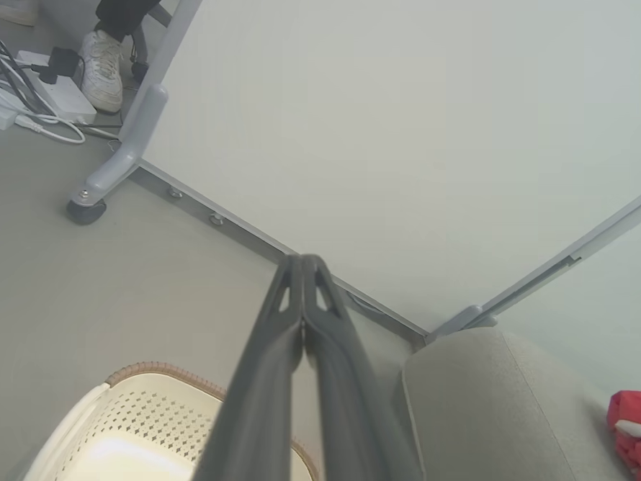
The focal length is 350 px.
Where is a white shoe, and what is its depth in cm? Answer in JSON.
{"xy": [101, 52], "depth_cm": 87.5}
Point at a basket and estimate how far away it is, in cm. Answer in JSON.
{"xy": [130, 437], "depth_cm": 41.9}
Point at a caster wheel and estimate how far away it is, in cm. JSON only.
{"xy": [85, 215], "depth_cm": 59.9}
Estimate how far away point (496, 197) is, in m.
0.747
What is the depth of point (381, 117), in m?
0.656
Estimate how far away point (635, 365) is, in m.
1.056
